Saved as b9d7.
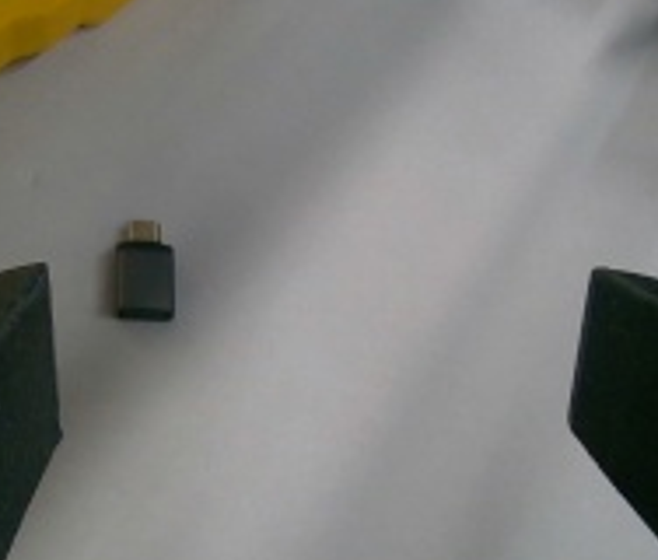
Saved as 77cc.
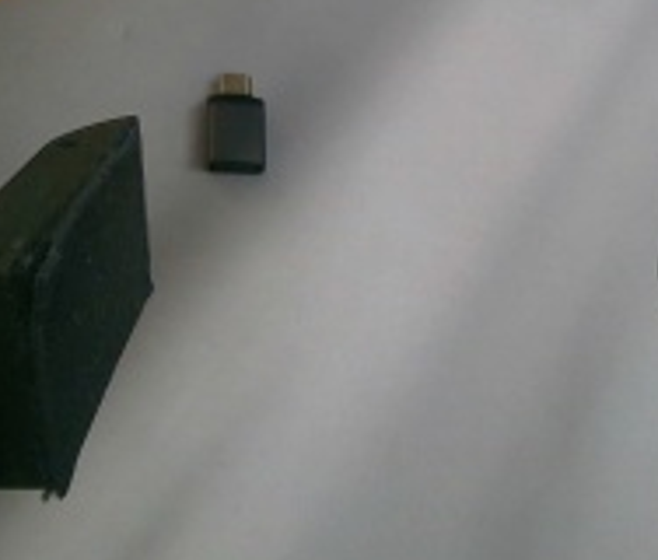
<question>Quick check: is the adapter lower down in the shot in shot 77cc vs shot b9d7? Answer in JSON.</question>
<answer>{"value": "no"}</answer>
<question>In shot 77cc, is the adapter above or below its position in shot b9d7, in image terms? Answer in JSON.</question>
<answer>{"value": "above"}</answer>
